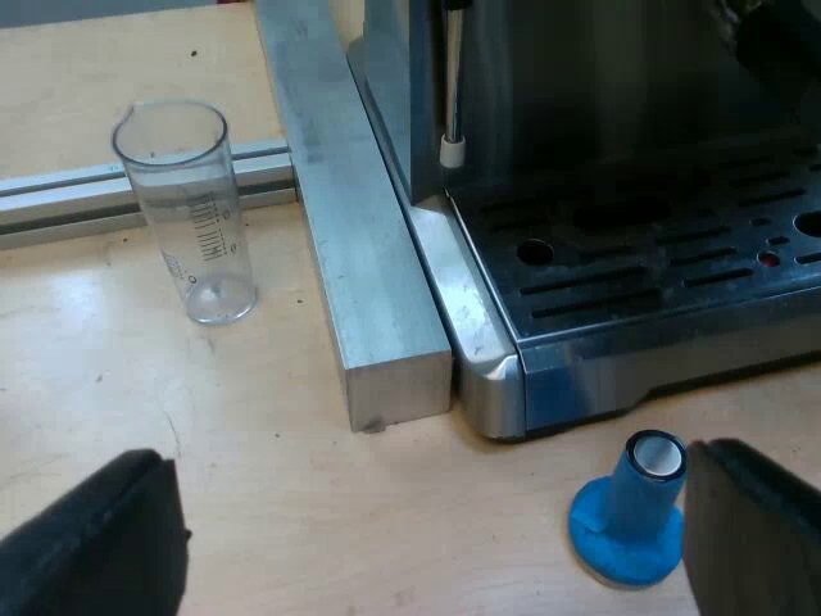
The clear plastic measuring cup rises 4 inches from the table.
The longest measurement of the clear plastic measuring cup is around 5 inches.
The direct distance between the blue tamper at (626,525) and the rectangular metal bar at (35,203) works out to 15 inches.
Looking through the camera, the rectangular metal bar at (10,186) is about 19 inches away.
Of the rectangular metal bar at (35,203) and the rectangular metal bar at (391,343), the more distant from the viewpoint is the rectangular metal bar at (35,203).
